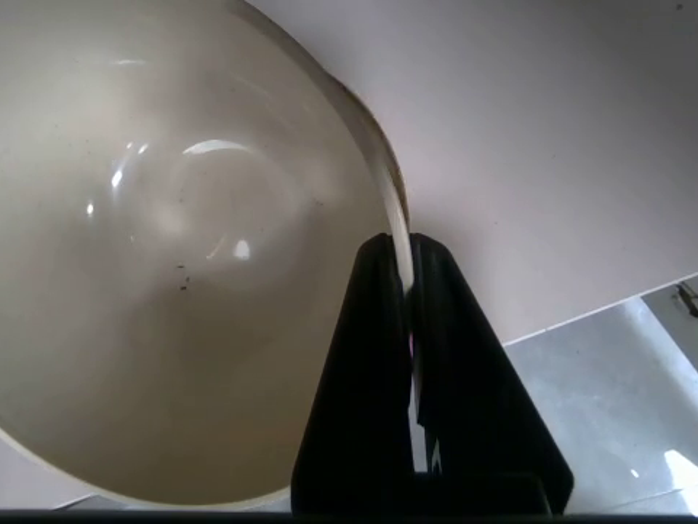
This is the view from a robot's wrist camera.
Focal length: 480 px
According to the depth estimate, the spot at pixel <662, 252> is 6.9 inches from the camera.
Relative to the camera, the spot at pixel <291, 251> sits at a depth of 7.5 inches.
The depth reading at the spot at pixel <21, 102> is 6.4 inches.
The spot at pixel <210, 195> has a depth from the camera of 7.7 inches.
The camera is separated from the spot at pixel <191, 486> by 6.3 inches.
